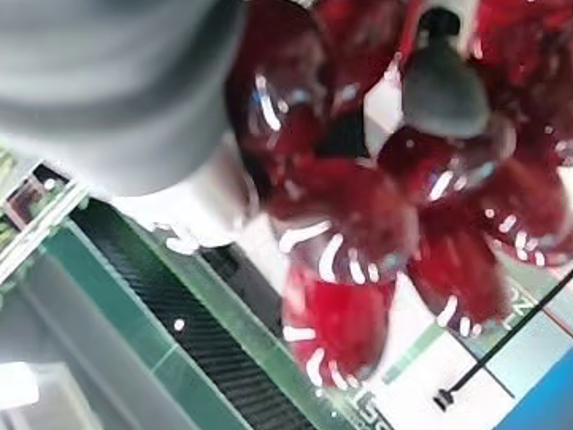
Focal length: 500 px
Question: Which has the lower depth value, the surface at (419,241) or the surface at (316,275)?
Answer: The surface at (316,275)

Question: What is the depth value of the surface at (426,153)?
Answer: 120 millimeters

Question: For this image, determine the depth of the surface at (543,188).
Answer: 140 millimeters

